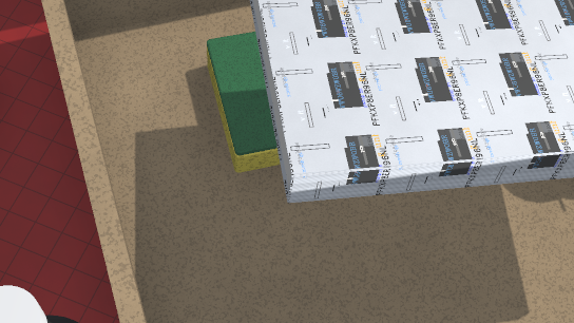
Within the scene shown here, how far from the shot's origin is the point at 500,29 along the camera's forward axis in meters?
0.536

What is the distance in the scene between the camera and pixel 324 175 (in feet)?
1.523

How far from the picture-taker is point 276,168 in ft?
2.171

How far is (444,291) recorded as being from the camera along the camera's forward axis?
2.053 ft

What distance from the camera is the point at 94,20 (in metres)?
0.692

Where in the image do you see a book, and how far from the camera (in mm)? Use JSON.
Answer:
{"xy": [455, 73], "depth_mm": 511}

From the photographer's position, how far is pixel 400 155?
0.473 meters

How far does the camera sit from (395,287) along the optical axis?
0.625 metres

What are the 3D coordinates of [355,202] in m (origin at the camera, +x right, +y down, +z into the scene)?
(0.051, 0.031, 0.653)

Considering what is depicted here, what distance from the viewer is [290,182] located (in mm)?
465
